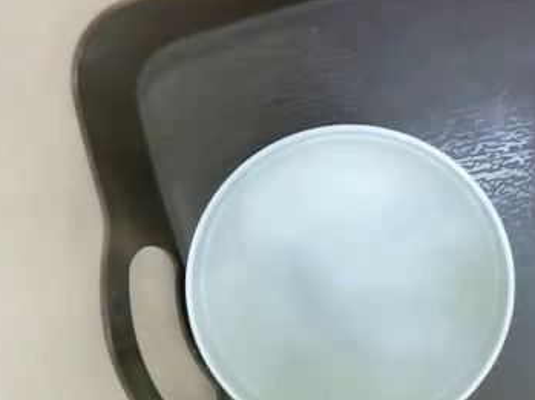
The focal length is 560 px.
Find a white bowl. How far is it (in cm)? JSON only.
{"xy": [348, 284], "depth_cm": 22.2}
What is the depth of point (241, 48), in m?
0.223
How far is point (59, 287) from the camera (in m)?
0.254
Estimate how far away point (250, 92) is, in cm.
22.7
